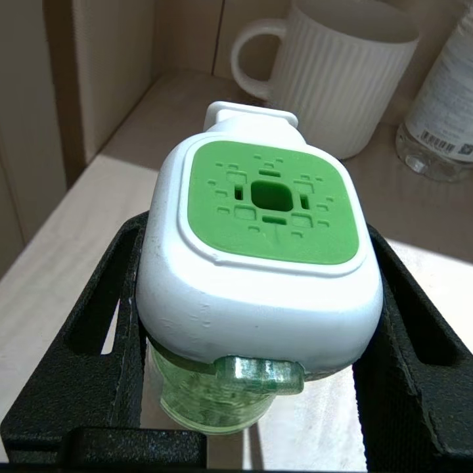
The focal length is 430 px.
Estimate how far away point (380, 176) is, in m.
0.33
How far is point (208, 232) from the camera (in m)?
0.07
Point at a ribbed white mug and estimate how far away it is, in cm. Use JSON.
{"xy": [349, 38], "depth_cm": 25.8}
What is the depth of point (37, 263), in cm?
22.3
